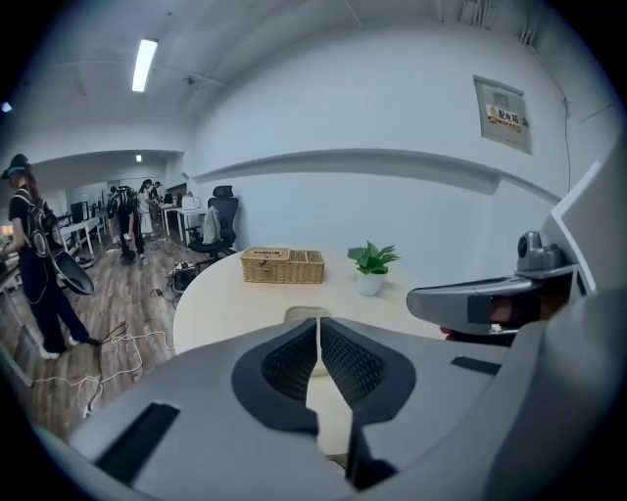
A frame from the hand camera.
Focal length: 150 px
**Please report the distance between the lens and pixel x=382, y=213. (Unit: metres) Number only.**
1.10

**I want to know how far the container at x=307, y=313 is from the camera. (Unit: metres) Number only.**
0.35

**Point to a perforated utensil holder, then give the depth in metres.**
Not visible

